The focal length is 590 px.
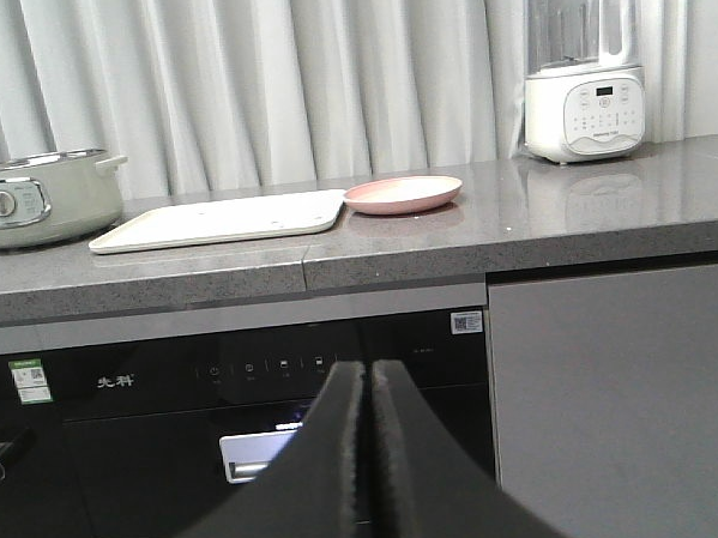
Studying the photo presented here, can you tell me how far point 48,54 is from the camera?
1.308 metres

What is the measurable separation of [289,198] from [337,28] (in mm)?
416

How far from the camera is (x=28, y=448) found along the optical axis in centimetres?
89.2

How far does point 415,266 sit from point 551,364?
0.758 ft

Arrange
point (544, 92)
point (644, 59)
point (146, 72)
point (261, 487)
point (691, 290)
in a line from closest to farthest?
point (261, 487) < point (691, 290) < point (544, 92) < point (644, 59) < point (146, 72)

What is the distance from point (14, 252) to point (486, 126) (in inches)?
37.38

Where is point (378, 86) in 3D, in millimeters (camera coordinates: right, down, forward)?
(43, -406, 1316)

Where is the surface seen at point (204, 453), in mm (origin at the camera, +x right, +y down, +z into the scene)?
(-220, 263, 860)

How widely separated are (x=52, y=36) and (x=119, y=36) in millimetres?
149

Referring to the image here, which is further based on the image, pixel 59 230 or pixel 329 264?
pixel 59 230

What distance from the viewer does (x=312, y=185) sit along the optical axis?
51.18 inches

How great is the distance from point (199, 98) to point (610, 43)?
0.862 metres

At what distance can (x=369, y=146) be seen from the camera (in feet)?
4.430

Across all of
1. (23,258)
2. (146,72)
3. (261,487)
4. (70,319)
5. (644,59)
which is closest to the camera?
(261,487)

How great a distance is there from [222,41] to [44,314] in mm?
739

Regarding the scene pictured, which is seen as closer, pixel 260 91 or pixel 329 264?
pixel 329 264

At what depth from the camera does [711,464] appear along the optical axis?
2.706ft

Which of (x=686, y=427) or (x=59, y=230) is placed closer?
(x=686, y=427)

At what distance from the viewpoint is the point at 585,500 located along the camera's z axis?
855 millimetres

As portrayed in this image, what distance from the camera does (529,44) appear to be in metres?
1.234

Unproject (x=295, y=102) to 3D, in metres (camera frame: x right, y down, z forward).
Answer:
(-0.140, -0.367, 1.304)

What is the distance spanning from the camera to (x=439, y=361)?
0.798 m

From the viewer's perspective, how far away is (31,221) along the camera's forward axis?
0.952 metres
